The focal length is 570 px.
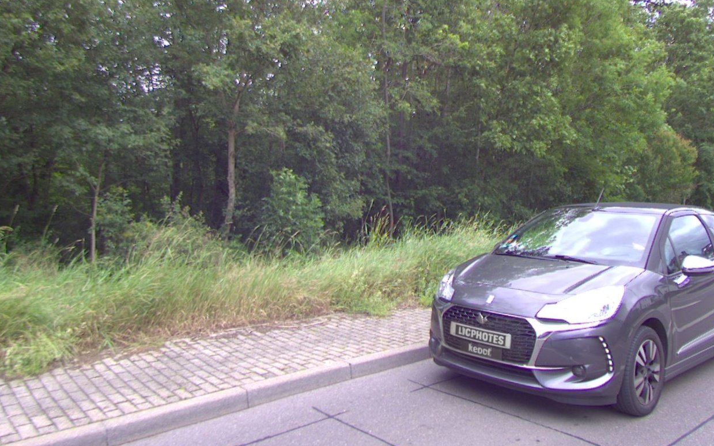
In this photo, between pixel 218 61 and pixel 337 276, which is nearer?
pixel 337 276

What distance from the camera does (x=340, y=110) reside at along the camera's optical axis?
1206 cm

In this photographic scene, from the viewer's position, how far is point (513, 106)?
17260 mm

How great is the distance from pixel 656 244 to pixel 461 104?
49.8 ft

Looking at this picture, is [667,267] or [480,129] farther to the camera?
[480,129]

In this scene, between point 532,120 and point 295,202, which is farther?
point 532,120

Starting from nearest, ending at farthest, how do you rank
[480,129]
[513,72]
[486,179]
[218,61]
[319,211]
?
[218,61] < [319,211] < [513,72] < [480,129] < [486,179]

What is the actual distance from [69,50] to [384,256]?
586 cm

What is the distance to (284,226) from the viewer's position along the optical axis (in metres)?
11.3

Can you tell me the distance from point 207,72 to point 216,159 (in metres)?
5.40

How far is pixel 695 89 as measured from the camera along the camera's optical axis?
95.6 ft

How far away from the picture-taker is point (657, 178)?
2379cm

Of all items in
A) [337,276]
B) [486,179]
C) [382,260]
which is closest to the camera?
[337,276]

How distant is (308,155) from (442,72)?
7.37 m

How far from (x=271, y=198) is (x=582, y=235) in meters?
6.47

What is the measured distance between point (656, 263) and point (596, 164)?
1689 cm

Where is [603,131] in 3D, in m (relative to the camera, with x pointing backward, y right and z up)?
(-19.41, 8.28, 2.97)

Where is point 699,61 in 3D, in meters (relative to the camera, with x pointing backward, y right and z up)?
(-28.97, 17.19, 7.81)

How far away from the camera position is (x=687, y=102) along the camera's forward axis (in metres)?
29.2

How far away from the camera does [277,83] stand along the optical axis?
14.0 meters

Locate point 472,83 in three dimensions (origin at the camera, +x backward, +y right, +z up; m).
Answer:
(-16.40, 3.31, 3.86)

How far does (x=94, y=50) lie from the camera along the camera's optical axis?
10.3 metres

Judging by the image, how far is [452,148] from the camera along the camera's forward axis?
20721 millimetres
